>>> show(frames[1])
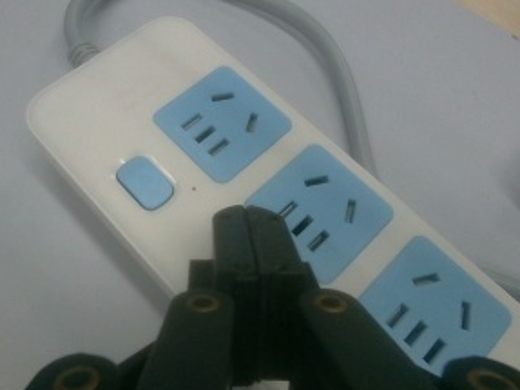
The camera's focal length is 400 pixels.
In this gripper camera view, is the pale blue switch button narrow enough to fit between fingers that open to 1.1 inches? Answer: Yep
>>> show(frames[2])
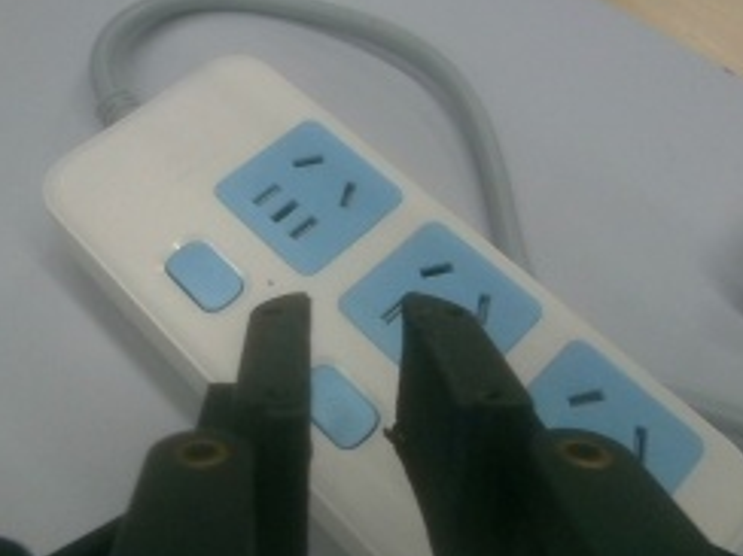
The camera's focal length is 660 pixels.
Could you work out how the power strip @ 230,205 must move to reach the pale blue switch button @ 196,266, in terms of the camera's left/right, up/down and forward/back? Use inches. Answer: Left by 0.3 inches, down by 0.6 inches, back by 0.3 inches
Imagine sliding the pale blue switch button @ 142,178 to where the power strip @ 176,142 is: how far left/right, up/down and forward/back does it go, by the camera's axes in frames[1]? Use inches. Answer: Right by 0.4 inches, up by 0.5 inches, forward by 0.2 inches
